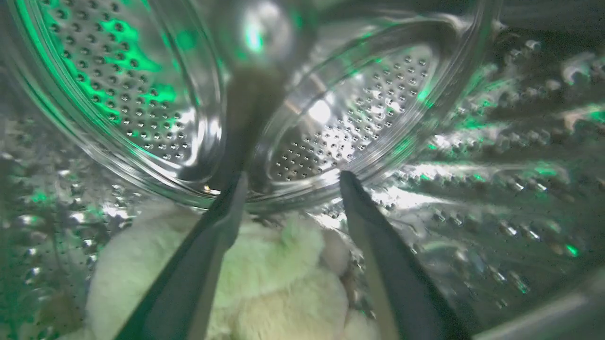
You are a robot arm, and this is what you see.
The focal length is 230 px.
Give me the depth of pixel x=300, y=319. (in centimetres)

15.1 centimetres

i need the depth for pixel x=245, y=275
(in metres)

0.141 metres

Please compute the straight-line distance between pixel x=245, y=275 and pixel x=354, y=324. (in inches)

3.3 inches

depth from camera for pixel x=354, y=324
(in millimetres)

157 millimetres

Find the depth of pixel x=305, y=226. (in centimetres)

15.5 centimetres

